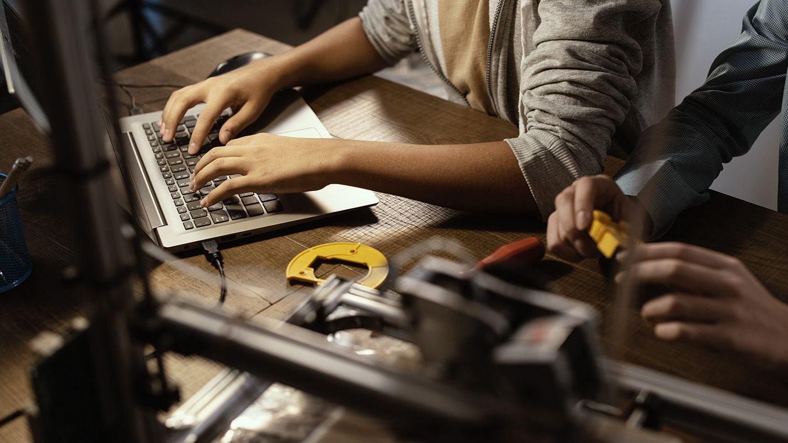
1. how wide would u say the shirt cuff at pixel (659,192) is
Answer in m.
0.1 metres.
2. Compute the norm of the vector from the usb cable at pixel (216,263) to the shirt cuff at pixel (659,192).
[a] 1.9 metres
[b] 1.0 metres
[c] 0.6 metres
[c]
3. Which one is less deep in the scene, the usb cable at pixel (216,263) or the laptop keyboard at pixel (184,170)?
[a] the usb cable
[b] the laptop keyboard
[a]
